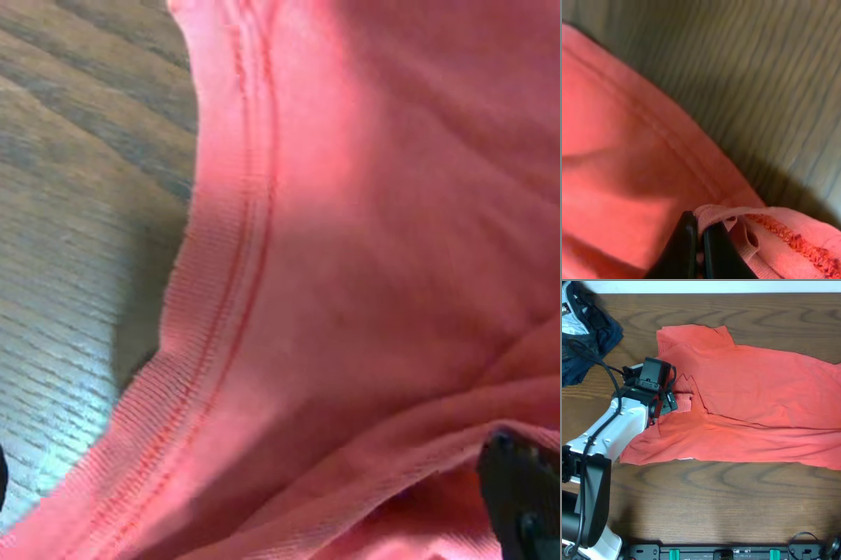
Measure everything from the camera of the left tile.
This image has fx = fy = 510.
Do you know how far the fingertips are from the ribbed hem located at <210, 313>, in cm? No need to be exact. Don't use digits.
five centimetres

